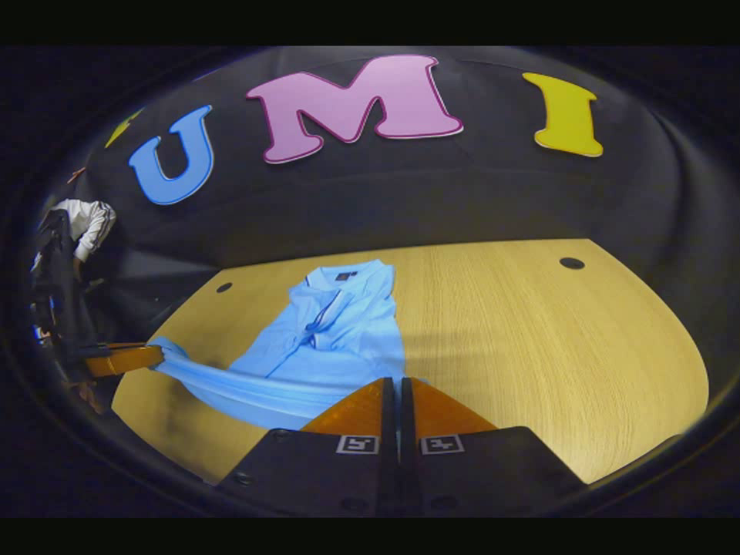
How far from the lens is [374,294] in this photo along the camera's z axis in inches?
16.26

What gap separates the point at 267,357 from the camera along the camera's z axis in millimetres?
321

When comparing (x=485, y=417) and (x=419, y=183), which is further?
(x=419, y=183)

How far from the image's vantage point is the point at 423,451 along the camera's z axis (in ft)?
0.184

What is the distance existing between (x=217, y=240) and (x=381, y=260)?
530 mm

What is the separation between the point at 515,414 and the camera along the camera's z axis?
0.165m

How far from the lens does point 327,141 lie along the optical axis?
367 mm

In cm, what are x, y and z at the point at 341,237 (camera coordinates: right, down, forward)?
(-7.4, -11.4, 57.9)

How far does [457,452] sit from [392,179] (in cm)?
48.1

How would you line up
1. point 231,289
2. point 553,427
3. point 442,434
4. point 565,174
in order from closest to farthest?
point 442,434 < point 553,427 < point 565,174 < point 231,289

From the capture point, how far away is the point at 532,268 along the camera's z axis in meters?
0.384

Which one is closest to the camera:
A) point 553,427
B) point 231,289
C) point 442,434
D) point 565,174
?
point 442,434

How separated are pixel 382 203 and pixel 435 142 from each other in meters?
0.196

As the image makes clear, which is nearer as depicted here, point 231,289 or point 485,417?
point 485,417

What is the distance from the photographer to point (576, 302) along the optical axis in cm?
26.9

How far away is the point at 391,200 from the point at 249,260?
0.496 meters

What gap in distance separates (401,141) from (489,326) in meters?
0.392

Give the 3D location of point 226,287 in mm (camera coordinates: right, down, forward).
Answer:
(-452, 22, 618)

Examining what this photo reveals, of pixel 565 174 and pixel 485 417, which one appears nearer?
pixel 485 417

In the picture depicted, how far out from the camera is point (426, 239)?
0.552 meters

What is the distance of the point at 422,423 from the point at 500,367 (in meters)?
0.203

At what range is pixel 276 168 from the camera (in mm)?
413

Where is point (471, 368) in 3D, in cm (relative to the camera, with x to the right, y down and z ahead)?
(12.0, 12.3, 24.0)
